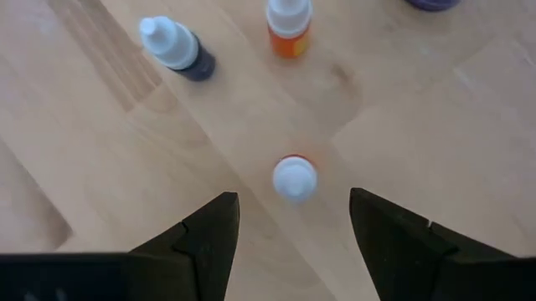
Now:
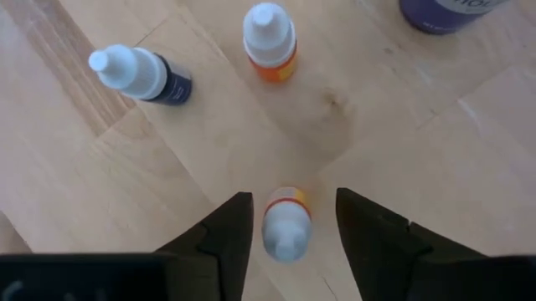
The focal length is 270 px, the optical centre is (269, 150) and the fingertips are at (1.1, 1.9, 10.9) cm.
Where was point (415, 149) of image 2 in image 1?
[416, 114]
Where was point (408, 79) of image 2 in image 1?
[407, 52]
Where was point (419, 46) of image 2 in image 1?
[416, 22]
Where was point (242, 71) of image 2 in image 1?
[259, 49]
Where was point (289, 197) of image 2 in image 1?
[300, 155]
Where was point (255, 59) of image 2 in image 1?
[276, 29]
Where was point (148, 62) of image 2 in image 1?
[184, 33]
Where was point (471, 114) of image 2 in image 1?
[466, 82]
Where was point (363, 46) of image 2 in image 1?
[366, 24]
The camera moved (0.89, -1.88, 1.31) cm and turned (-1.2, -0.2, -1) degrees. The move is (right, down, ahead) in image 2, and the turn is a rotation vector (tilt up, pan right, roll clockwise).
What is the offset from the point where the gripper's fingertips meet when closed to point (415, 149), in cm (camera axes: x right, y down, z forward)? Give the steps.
Same point in image 1: (416, 114)
Lens distortion: small
Without the rotation = (416, 114) rotated by (1.2, 0.2, 1) degrees = (418, 111)
Parallax in y = 111 - 149 = -38 px
Pixels from centre = 111 - 150 = -39 px
Depth = (focal length * move down - pixels from centre * move ahead) / parallax = (270 * (-1.88) - (-39) * 1.31) / (-38) = (-507.6 - (-51.09)) / (-38) = -456.51 / (-38) = 12.0 cm
Right of the camera = (x - centre x) * depth / focal length = (415 - 269) * 12.0 / 270 = 6.5 cm
Down from the camera = (y - centre y) * depth / focal length = (149 - 150) * 12.0 / 270 = 0.0 cm
Offset = (right, down, depth) - fingertips = (6.5, 0.0, 12.0) - (1.1, 1.9, 10.9) = (5.4, -1.9, 1.1) cm
If I closed now, would that point be between the fingertips? no
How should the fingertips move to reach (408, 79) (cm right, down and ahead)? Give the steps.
Same point in image 1: (407, 52)
Lens distortion: small
Without the rotation = (407, 52) rotated by (1.2, 0.2, 1) degrees = (411, 48)
Parallax in y = 48 - 79 = -31 px
Pixels from centre = 48 - 150 = -102 px
Depth = (focal length * move down - pixels from centre * move ahead) / parallax = (270 * (-1.88) - (-102) * 1.31) / (-31) = (-507.6 - (-133.62)) / (-31) = -373.98 / (-31) = 12.1 cm
Right of the camera = (x - centre x) * depth / focal length = (408 - 269) * 12.1 / 270 = 6.2 cm
Down from the camera = (y - centre y) * depth / focal length = (79 - 150) * 12.1 / 270 = -3.2 cm
Offset = (right, down, depth) - fingertips = (6.2, -3.2, 12.1) - (1.1, 1.9, 10.9) = (5.1, -5.1, 1.2) cm
If I closed now, would that point be between the fingertips? no
